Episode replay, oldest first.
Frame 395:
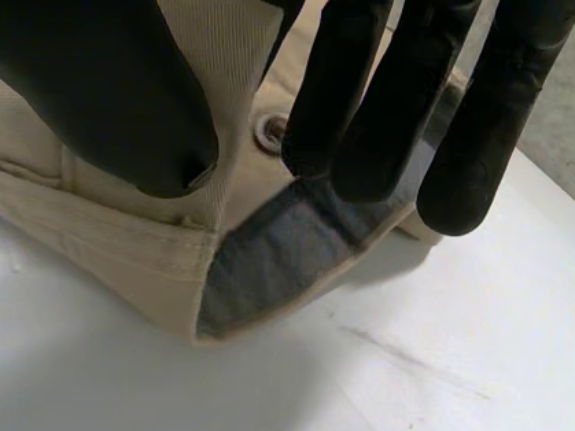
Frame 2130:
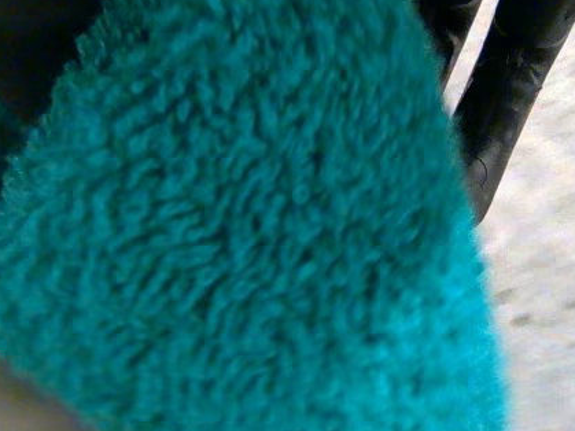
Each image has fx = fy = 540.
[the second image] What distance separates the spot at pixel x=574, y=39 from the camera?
I'd say 0.438 meters.
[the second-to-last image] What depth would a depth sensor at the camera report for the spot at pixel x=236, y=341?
I'd say 0.178 meters.
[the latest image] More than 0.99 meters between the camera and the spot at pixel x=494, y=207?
No.
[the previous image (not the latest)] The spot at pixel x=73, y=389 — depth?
It's 0.138 meters away.
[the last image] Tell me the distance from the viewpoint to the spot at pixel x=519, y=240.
About 0.422 meters.
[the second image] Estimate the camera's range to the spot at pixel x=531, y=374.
Close to 0.408 meters.
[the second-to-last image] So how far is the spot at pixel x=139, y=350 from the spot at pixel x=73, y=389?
About 0.023 meters apart.
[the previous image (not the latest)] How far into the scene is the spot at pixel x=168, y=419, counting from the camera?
Somewhere near 0.146 meters.
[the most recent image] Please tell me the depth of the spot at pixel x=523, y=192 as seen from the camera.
Approximately 0.427 meters.
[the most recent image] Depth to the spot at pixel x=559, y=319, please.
0.411 meters from the camera.
